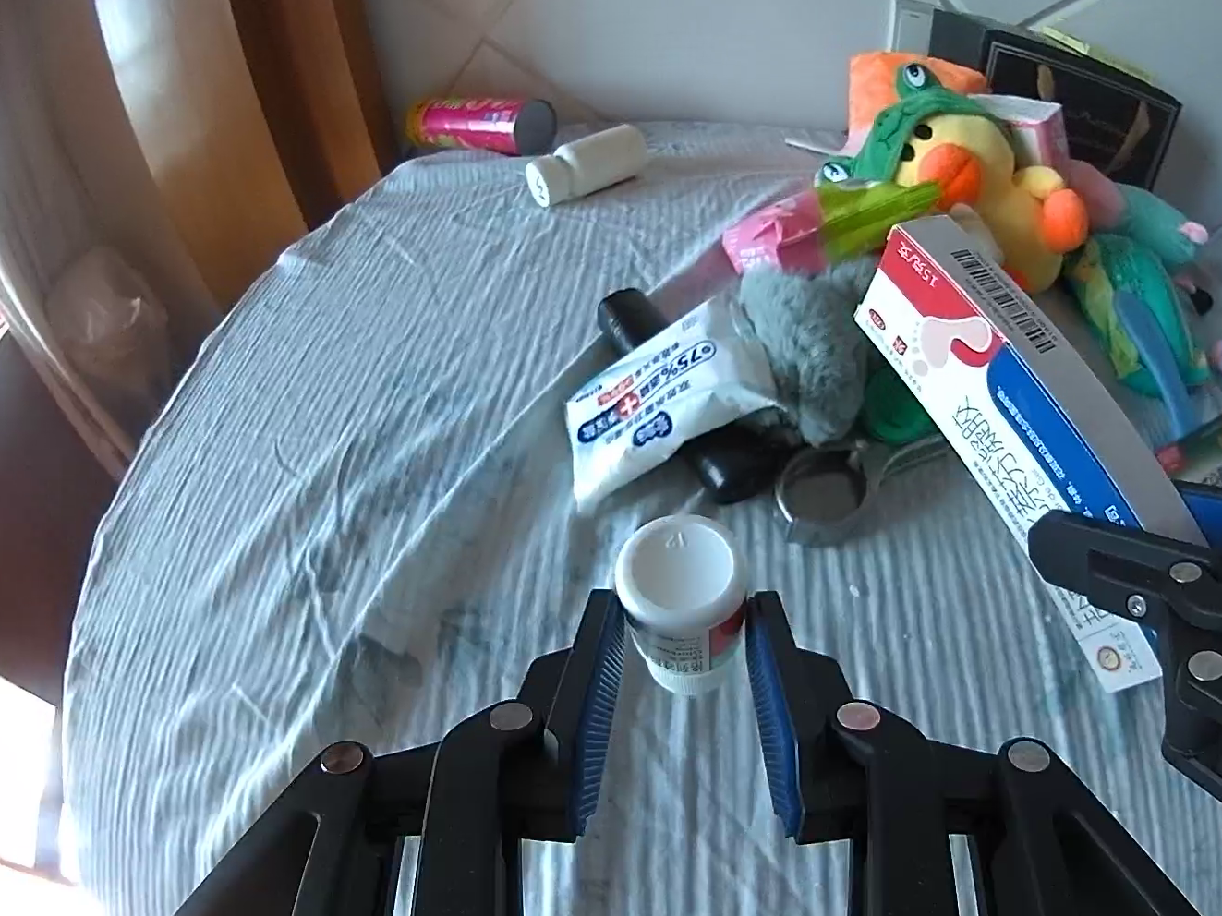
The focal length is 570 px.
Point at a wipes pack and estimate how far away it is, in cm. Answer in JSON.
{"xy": [698, 376], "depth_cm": 24.5}
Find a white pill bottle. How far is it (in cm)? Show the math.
Pixel: (678, 576)
Edge pixels: (630, 624), (747, 582)
Size in the image = √((747 − 630)² + (624 − 582)²) = 124 px
Actual size ≈ 2.5 cm
Depth = focal length × actual size ÷ size in the image = 570 × 2.5 ÷ 124 = 11.5 cm
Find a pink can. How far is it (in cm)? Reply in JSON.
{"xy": [509, 126], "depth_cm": 50.6}
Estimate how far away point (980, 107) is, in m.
0.30
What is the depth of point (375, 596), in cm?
23.2
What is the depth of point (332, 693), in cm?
20.4
